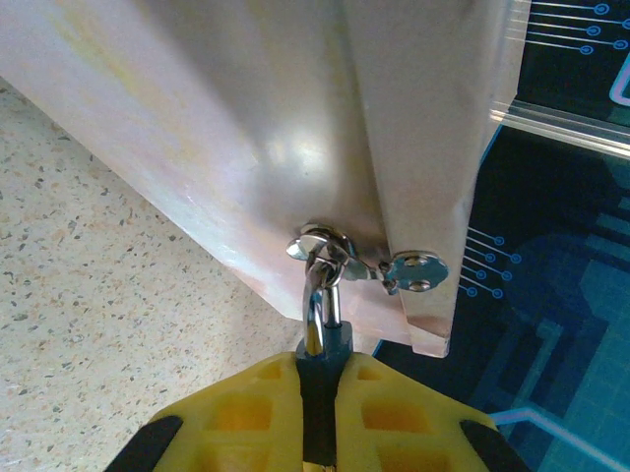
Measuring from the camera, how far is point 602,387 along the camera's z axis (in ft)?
1.942

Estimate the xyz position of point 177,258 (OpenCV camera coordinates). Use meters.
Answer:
(-0.074, 0.012, 0.205)

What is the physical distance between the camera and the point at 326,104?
0.056m

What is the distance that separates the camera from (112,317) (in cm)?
18.6

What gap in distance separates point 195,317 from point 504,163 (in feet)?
2.363

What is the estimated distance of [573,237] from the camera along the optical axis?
674mm

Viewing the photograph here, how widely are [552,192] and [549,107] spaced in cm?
16.4

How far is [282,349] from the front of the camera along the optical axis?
36.0cm

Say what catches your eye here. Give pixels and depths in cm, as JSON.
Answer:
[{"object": "padlock", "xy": [317, 310], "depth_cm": 8.3}, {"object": "tin", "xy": [296, 129], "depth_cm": 6.4}]

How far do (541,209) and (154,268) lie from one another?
722 millimetres

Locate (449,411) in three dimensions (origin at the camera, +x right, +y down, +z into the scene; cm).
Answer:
(2.3, 3.0, 6.4)

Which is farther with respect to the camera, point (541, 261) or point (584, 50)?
point (541, 261)

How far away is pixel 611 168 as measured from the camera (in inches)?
27.03

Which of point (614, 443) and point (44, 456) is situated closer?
point (44, 456)

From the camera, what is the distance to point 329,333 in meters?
0.084

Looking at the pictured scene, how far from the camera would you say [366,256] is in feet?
0.296

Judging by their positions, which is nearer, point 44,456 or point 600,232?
point 44,456

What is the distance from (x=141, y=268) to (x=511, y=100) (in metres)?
0.740
